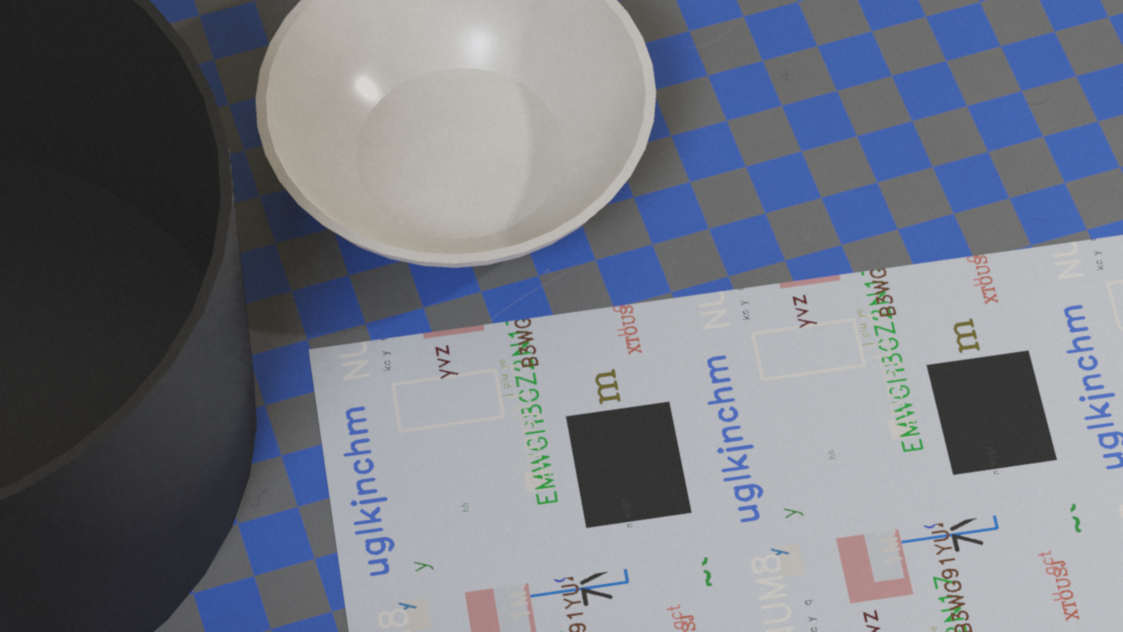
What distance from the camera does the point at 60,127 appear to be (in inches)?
44.52

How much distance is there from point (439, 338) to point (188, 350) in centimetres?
14.3

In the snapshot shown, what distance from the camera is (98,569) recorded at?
3.348 feet

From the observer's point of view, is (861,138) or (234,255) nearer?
(234,255)

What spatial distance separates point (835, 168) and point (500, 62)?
0.106 m

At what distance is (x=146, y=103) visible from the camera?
3.563 ft

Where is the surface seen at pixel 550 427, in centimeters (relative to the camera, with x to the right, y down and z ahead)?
(-0.3, 3.2, 110.5)

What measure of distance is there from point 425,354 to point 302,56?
100 millimetres

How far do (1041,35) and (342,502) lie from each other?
26.3 centimetres

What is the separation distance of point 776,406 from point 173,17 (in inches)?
9.00

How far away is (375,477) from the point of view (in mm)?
1097

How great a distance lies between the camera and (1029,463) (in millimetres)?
1097

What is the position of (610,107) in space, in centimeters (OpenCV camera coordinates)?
(1.4, -6.2, 114.4)

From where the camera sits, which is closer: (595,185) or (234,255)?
(234,255)

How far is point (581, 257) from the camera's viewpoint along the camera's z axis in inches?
44.74

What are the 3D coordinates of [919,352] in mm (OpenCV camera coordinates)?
(103, 11, 1117)

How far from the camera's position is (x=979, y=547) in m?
1.082

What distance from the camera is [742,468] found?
1.097 m

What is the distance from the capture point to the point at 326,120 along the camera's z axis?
1151 mm
